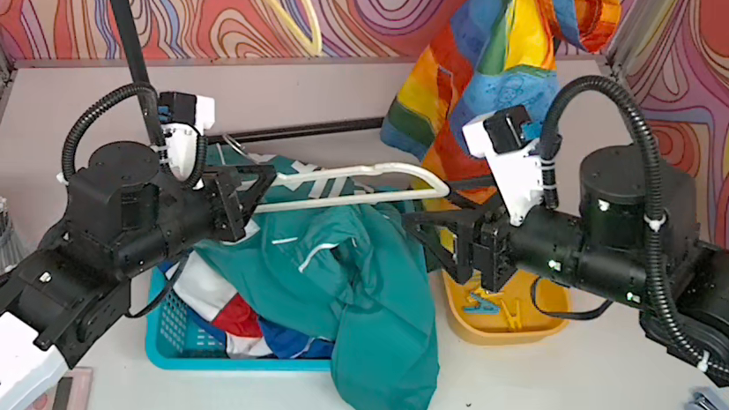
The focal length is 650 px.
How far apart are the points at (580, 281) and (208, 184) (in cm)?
32.6
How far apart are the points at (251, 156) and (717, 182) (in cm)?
72.5
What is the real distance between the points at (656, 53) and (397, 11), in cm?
46.4
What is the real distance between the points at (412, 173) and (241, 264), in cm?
28.9
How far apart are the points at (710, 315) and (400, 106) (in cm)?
53.4
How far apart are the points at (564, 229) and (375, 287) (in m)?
0.30
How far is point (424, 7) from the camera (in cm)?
116.9
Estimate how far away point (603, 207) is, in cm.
45.2
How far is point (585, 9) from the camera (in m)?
0.80
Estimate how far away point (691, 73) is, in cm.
106.0
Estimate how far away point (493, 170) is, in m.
0.53
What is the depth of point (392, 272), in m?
0.77
